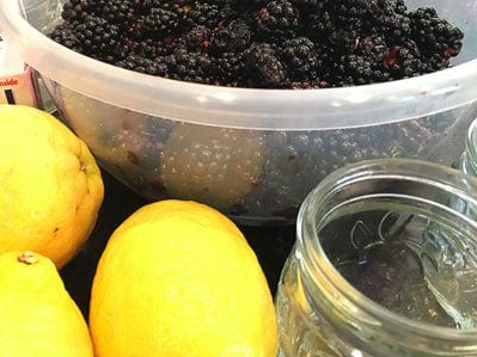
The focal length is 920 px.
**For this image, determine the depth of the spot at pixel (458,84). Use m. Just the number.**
0.393

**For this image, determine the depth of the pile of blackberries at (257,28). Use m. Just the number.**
0.455

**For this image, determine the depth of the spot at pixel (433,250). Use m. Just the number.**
0.415

